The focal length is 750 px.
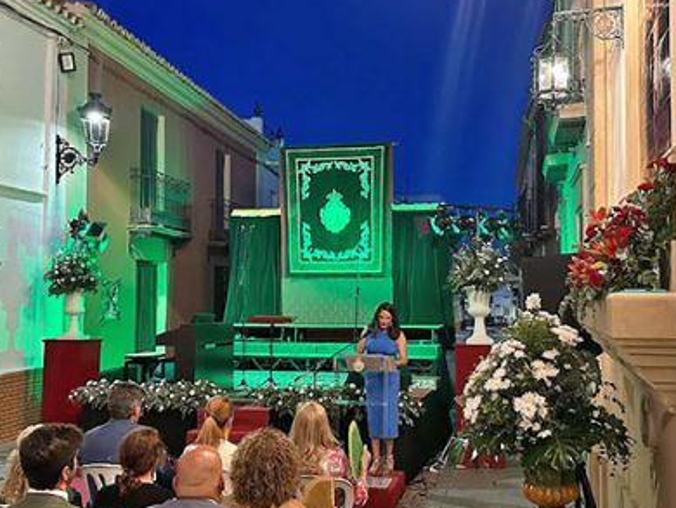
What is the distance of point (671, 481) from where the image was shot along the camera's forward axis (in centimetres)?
279

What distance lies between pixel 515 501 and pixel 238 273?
8.59 meters

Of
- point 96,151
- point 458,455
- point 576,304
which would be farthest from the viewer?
point 96,151

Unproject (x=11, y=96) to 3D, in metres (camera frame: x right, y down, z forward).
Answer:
(-3.96, -1.91, 9.04)

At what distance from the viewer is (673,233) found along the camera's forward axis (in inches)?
109

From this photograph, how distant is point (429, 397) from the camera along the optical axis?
25.2ft

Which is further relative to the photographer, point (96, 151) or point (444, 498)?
point (96, 151)

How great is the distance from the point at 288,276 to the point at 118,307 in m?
2.87

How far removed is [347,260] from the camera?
12454 mm

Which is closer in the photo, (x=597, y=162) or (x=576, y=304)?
(x=576, y=304)

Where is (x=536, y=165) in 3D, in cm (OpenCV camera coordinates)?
(427, -190, 1614)

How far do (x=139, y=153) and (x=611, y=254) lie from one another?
414 inches

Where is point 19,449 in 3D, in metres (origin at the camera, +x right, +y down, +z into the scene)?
(-1.10, 0.68, 2.59)

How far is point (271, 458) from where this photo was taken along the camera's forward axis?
9.44 feet

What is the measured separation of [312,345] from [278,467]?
9141 mm

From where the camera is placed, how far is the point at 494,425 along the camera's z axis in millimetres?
3161

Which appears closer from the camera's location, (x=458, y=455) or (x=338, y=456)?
(x=338, y=456)

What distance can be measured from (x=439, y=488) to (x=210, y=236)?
9.93 metres

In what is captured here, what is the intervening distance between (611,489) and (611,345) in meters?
2.18

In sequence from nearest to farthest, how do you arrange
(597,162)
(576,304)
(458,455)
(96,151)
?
(576,304) < (597,162) < (458,455) < (96,151)

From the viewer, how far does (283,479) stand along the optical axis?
2.88 m

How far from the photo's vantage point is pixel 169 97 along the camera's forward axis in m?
13.5

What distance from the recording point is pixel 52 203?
9.83m
